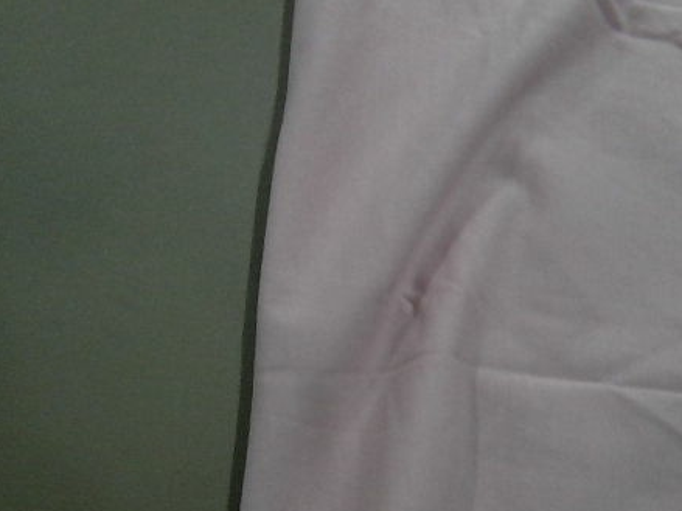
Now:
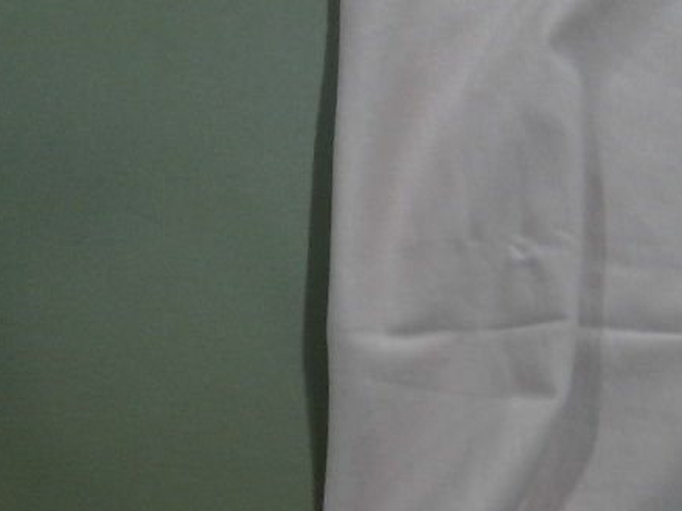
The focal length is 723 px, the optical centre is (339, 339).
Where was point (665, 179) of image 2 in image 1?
[588, 237]
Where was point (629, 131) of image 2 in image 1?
[556, 191]
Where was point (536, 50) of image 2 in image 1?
[471, 114]
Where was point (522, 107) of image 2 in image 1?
[455, 167]
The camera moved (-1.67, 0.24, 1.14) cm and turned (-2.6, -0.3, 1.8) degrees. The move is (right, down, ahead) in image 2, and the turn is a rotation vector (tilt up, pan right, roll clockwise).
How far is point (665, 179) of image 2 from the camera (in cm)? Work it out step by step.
Match in image 1: (588, 237)
Lens distortion: small
Corrected for the turn = (588, 237) rotated by (2.6, 0.3, -1.8) degrees = (590, 195)
Disparity in x = 590 - 665 = -75 px
Pixels from centre = 590 - 339 = 251 px
Depth = (focal length · move right - pixels from centre · move ahead) / disparity = (723 · (-1.67) - 251 · 1.14) / (-75) = (-1207.41 - 286.14) / (-75) = -1493.55 / (-75) = 19.9 cm
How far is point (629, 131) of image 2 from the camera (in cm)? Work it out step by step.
Match in image 1: (556, 191)
Lens distortion: small
Corrected for the turn = (556, 191) rotated by (2.6, 0.3, -1.8) degrees = (557, 149)
Disparity in x = 557 - 629 = -72 px
Pixels from centre = 557 - 339 = 218 px
Depth = (focal length · move right - pixels from centre · move ahead) / disparity = (723 · (-1.67) - 218 · 1.14) / (-72) = (-1207.41 - 248.52) / (-72) = -1455.93 / (-72) = 20.2 cm
